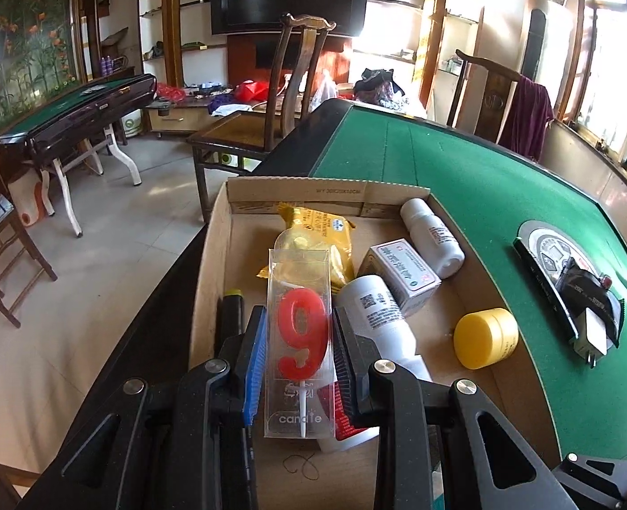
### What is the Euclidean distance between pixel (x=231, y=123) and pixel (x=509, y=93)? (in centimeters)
134.7 cm.

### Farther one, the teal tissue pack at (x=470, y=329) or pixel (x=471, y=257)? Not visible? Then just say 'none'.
none

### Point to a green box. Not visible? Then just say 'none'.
none

